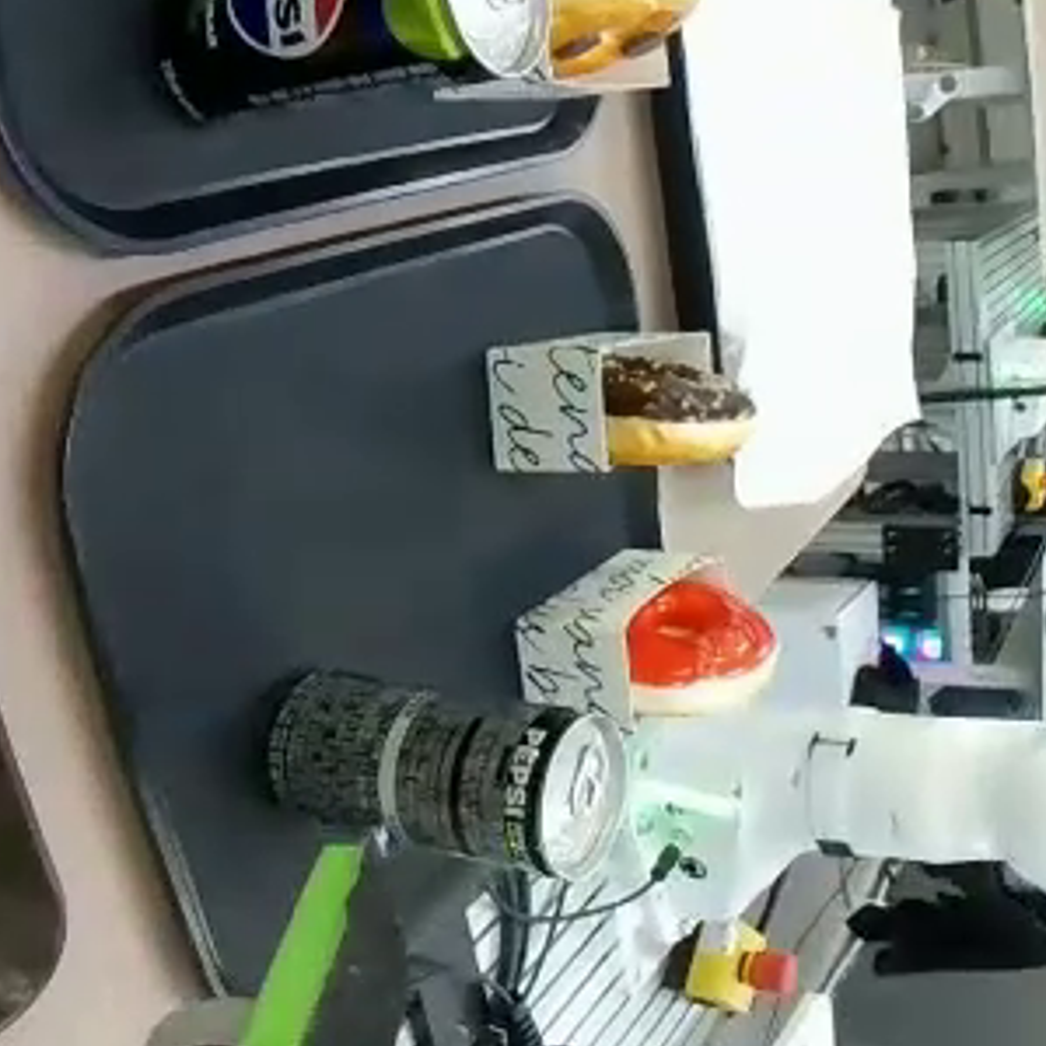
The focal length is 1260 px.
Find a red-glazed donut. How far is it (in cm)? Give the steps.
Position in the image: (697, 645)
Opposite edges: (701, 582), (701, 711)
Size in the image = 711 − 582 = 129 px
Real size ≈ 6.3 cm
Distance = focal length × real size / size in the image = 1260 × 6.3 / 129 = 61.5 cm
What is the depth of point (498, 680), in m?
0.532
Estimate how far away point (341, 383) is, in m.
0.432
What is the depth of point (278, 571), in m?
0.406
